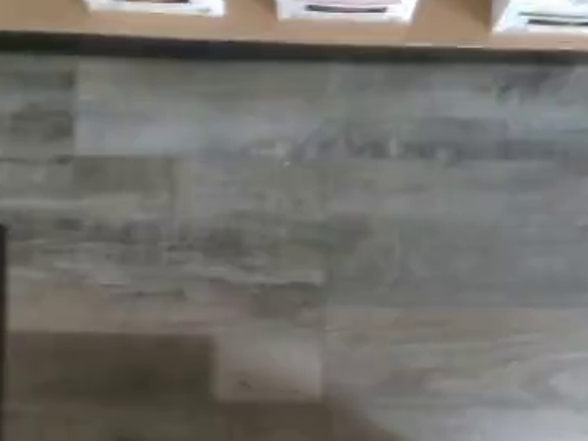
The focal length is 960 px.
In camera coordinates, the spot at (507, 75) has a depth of 0.945 metres.
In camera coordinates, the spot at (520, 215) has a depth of 0.928 metres.
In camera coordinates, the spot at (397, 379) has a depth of 0.912 metres.
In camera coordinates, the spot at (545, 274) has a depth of 0.920 metres.
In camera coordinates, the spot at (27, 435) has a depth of 0.919 metres.
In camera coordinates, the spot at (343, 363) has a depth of 0.915 metres.
